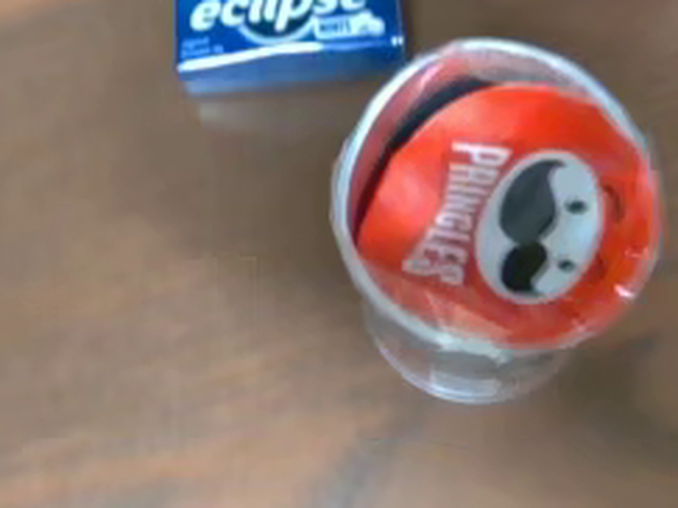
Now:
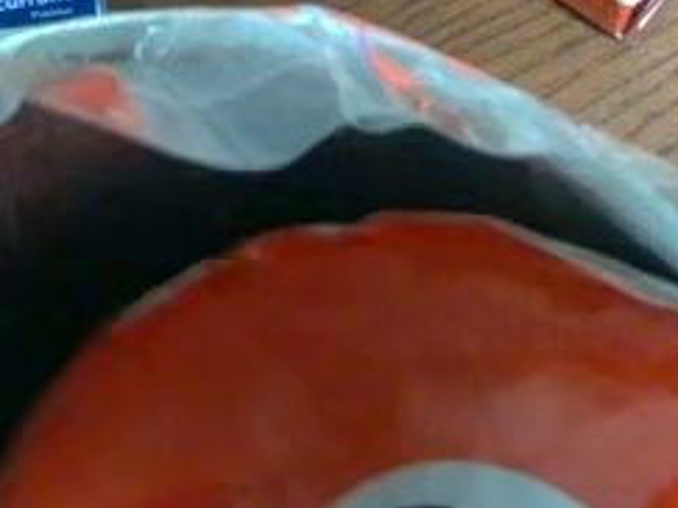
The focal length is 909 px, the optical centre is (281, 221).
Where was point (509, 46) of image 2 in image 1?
out of view
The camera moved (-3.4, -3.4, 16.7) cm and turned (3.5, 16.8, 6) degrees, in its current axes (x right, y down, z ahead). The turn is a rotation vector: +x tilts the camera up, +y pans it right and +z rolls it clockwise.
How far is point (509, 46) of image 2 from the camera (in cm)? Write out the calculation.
Match in image 1: out of view, so can't triangulate
Estimated depth ~ 16.8 cm
